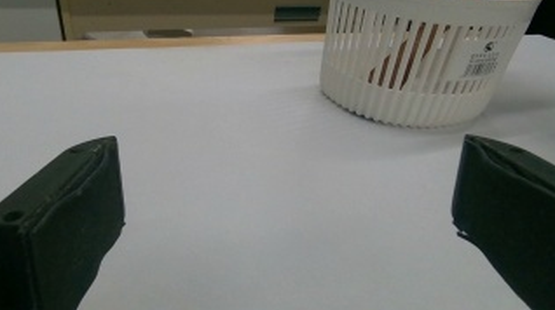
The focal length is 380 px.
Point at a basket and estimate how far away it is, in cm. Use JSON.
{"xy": [419, 47], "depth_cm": 25.8}
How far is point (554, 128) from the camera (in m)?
0.315
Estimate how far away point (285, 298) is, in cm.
15.7
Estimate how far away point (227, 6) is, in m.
1.485
